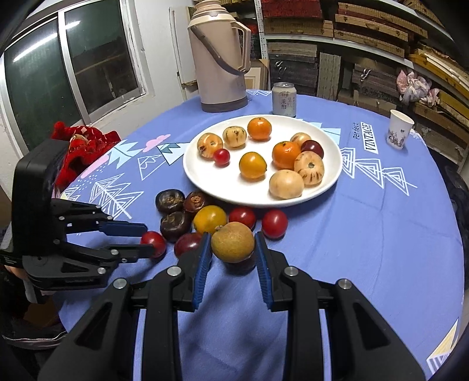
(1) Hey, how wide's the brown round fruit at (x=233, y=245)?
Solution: 2.9 centimetres or so.
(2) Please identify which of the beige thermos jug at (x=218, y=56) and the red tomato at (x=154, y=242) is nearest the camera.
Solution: The red tomato.
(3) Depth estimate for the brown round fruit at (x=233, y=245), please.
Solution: Its depth is about 10.9 centimetres.
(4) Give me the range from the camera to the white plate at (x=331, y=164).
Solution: Around 24.6 centimetres.
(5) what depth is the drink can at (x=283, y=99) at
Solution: Close to 39.4 centimetres.
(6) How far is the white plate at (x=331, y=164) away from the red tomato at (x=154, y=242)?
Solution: Close to 26.8 centimetres.
